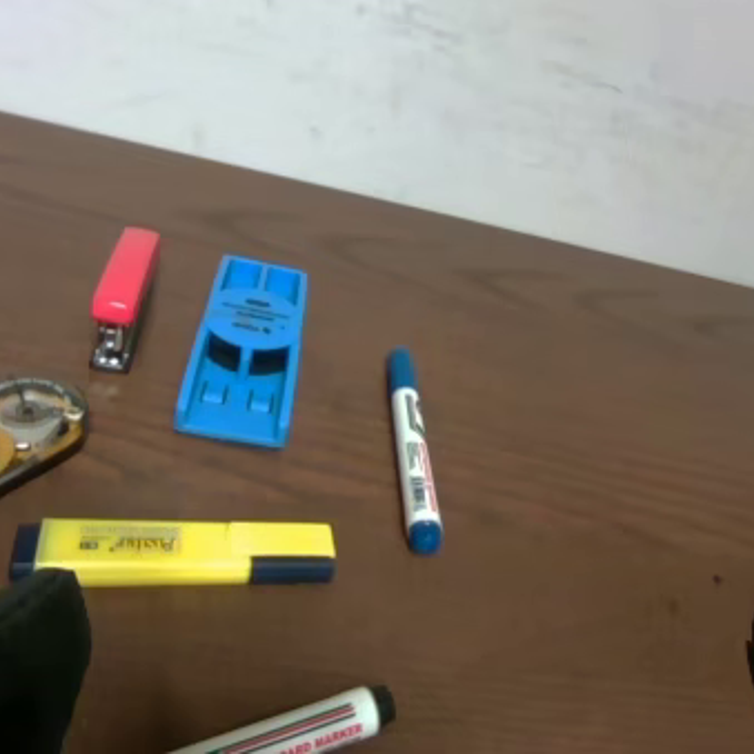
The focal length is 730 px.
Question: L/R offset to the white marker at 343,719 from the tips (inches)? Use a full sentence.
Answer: The left-right offset of the white marker at 343,719 with respect to the end effector is 0.9 inches left.

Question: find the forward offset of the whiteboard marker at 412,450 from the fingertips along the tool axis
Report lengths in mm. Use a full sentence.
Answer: The remaining forward travel before the fingers are even with the whiteboard marker at 412,450 is 224 millimeters.

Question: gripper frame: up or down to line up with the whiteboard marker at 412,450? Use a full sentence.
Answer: To aim directly at the whiteboard marker at 412,450, the end effector must shift, in its own frame, down.

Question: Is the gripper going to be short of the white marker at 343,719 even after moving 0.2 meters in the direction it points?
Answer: no

